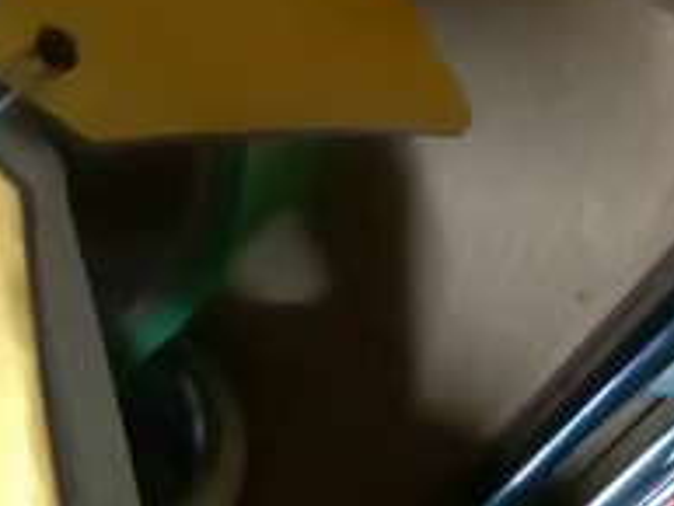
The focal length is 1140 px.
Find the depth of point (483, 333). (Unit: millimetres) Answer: The depth is 193 mm.
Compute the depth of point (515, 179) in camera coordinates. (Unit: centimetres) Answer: I'd estimate 18.2 cm.
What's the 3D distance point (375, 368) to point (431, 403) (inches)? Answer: Somewhere around 0.5 in.
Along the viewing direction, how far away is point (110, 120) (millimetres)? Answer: It's 104 mm away.
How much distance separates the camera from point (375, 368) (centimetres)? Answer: The camera is 20.2 cm from point (375, 368).
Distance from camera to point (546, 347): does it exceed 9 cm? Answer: Yep
